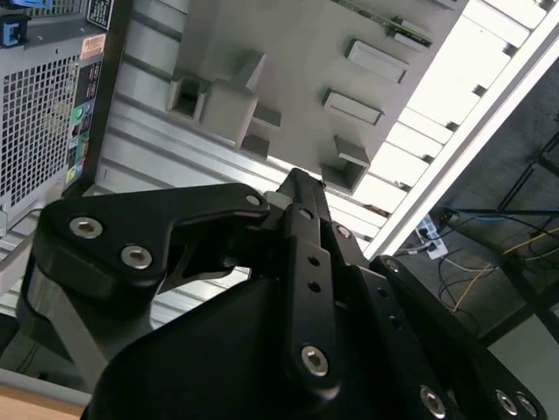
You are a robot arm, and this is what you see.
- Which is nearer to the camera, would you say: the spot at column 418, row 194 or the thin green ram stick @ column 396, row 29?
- The thin green ram stick @ column 396, row 29 is closer.
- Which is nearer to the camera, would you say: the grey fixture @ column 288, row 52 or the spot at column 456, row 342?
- The spot at column 456, row 342 is closer.
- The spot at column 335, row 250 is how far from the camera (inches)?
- Its depth is about 4.7 inches.
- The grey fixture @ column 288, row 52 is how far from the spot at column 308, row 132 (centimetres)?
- Estimated: 7.8 centimetres.
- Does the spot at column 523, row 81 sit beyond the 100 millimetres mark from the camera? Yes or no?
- yes
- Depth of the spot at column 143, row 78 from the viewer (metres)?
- It's about 0.337 metres away.
